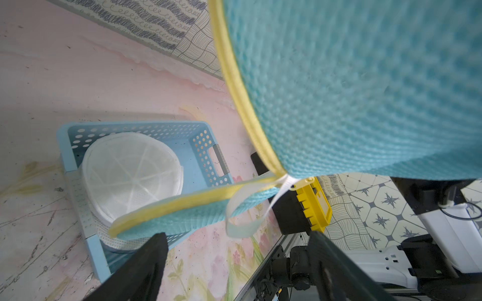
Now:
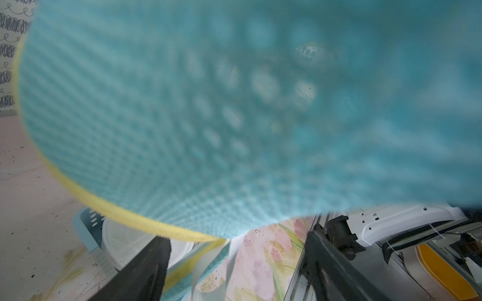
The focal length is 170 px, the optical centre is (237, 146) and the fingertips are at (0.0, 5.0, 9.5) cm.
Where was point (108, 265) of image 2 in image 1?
[81, 194]
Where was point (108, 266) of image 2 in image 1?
[80, 195]
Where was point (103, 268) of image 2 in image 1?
[75, 195]
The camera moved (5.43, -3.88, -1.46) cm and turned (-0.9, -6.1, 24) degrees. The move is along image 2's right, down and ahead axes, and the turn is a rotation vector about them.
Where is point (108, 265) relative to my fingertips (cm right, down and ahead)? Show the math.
Match in image 1: (81, 194)
Lens distortion: small
With the camera's turn undone = (81, 194) rotated by (0.9, 6.1, -24) degrees = (141, 238)
Disparity in x = 141 - 108 = 33 px
Pixels from centre = 141 - 237 = -96 px
Depth = (focal length * move right - pixels from centre * move ahead) / disparity = (170 * 5.43 - (-96) * (-1.46)) / 33 = (923.1 - 140.16) / 33 = 782.94 / 33 = 23.7 cm
Right of the camera: about -18.2 cm
Down from the camera: about 15.6 cm
Offset = (right, down, depth) - fingertips = (-18.2, 15.6, 23.7) - (0.0, 5.0, 9.5) = (-18.2, 10.6, 14.2) cm
Would the fingertips close on that exact spot? no
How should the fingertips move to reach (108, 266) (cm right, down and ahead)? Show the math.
Match in image 1: (80, 195)
Lens distortion: small
With the camera's turn undone = (80, 195) rotated by (0.9, 6.1, -24) degrees = (140, 240)
Disparity in x = 140 - 108 = 32 px
Pixels from centre = 140 - 237 = -97 px
Depth = (focal length * move right - pixels from centre * move ahead) / disparity = (170 * 5.43 - (-97) * (-1.46)) / 32 = (923.1 - 141.62) / 32 = 781.48 / 32 = 24.4 cm
Right of the camera: about -18.7 cm
Down from the camera: about 16.2 cm
Offset = (right, down, depth) - fingertips = (-18.7, 16.2, 24.4) - (0.0, 5.0, 9.5) = (-18.7, 11.2, 14.9) cm
Would the fingertips close on that exact spot? no
